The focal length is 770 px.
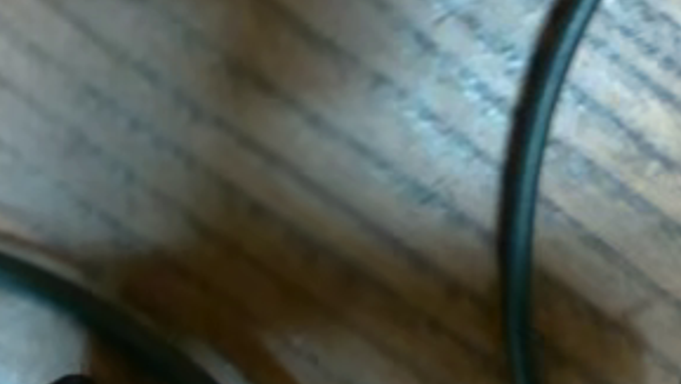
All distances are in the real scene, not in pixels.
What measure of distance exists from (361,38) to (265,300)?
0.035 meters

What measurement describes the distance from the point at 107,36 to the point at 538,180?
0.182ft

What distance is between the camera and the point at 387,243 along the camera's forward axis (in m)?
0.098

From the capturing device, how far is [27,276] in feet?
0.316

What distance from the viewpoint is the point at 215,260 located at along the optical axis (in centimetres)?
9.7

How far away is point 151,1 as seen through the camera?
8.9 cm

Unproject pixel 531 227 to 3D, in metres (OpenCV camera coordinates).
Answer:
(0.025, 0.005, 0.098)

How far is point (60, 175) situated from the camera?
0.308 feet

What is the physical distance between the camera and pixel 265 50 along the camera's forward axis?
0.300 ft

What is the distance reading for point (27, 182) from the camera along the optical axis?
0.308 ft

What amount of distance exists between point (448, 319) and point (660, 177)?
34 millimetres

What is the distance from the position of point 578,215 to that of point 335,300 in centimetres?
3.3

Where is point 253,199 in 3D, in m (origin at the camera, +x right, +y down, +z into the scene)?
(-0.011, 0.001, 0.096)

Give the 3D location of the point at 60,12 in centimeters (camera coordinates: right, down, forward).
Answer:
(-3.2, -2.1, 8.9)

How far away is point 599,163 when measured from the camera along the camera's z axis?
0.318 ft

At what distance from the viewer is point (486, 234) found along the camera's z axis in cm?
9.8

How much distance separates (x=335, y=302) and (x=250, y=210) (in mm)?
16

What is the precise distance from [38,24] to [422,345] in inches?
2.42
